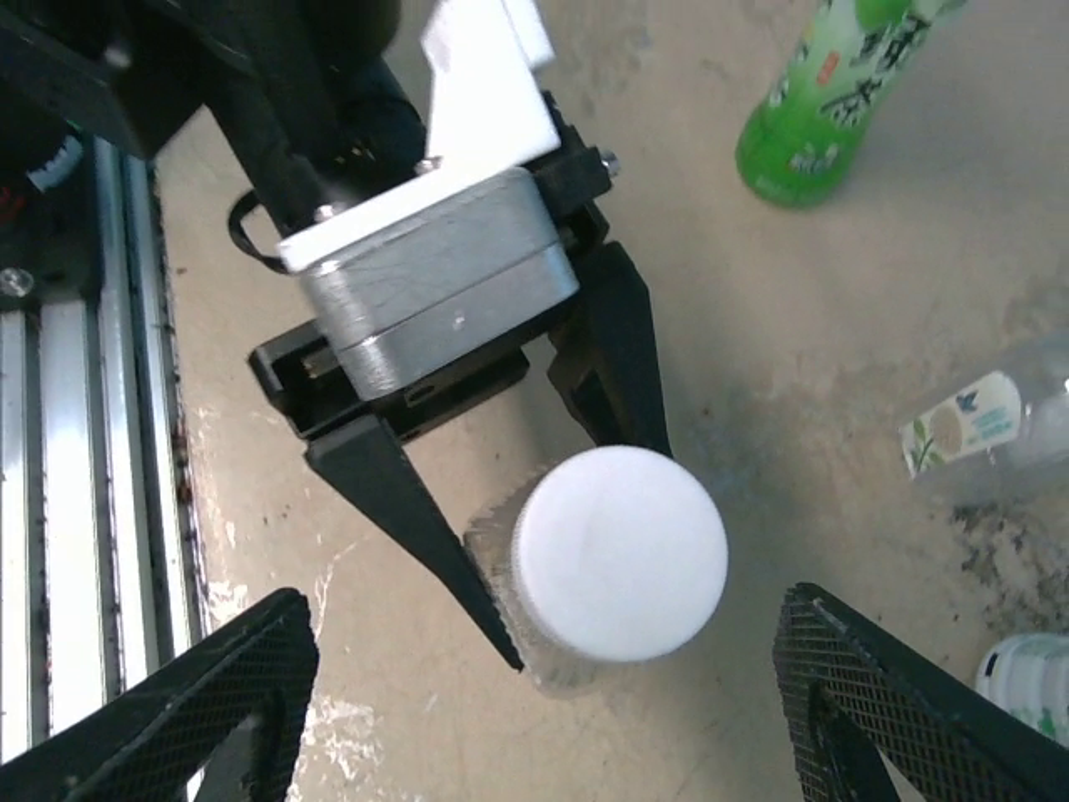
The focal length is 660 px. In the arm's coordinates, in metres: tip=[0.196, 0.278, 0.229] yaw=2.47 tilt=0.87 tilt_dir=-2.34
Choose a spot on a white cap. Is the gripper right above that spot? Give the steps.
White cap: pixel (622, 542)
Going straight down, the gripper lands at: (533, 626)
Error right in the image ≈ 0.016 m
Error up in the image ≈ 0.014 m
Image right, in the arm's axes = (cos(yaw), sin(yaw)) = (cos(2.47), sin(2.47)) = (-0.783, 0.622)
Image up, in the arm's axes = (-sin(yaw), cos(yaw)) = (-0.622, -0.783)
Move = error right × image right + error up × image up = 0.016 × (-0.783, 0.622) + 0.014 × (-0.622, -0.783) = (-0.021, -0.001) m
New position = tip + move = (0.196, 0.278) + (-0.021, -0.001) = (0.175, 0.277) m
Distance to move = √((-0.021)² + (-0.001)²) = 0.021 m
Lined up (within 0.02 m)? 0.021 ≥ 0.02, so no
